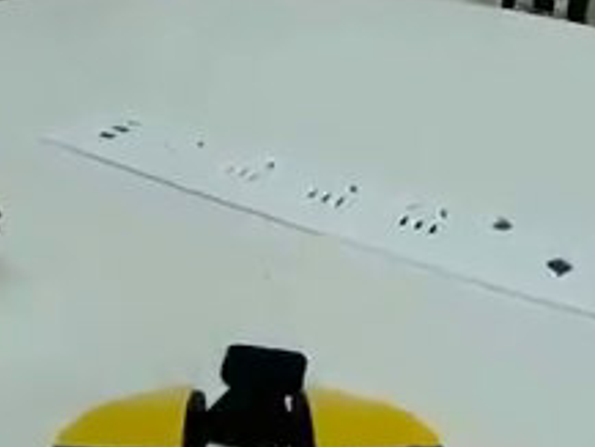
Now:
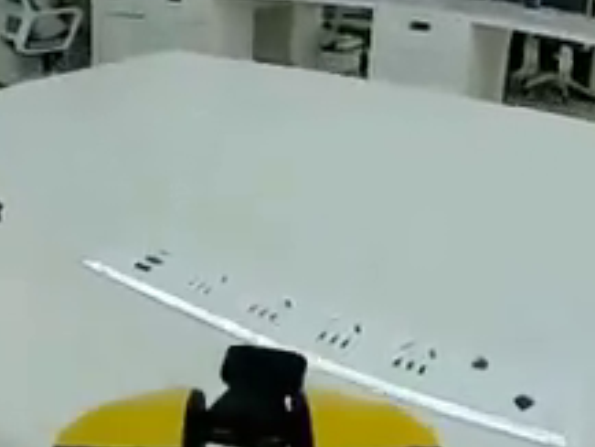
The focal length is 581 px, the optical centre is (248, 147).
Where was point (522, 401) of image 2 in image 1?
[557, 266]
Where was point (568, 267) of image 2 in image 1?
[586, 144]
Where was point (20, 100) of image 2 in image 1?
out of view
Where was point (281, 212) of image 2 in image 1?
[268, 90]
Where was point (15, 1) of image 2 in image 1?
out of view
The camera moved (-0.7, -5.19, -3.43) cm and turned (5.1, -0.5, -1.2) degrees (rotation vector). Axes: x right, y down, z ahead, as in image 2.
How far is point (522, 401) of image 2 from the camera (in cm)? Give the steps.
In image 1: (557, 266)
Lens distortion: too large to triangulate
Depth ≈ 23.6 cm
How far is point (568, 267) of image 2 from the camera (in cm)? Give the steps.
In image 1: (586, 144)
Lens distortion: too large to triangulate
Depth ≈ 35.1 cm
